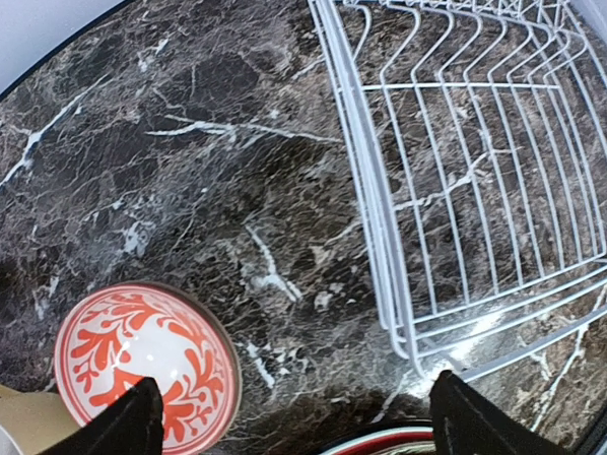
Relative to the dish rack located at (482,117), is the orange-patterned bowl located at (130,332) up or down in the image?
Down
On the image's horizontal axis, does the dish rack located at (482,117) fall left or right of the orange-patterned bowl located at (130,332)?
Right
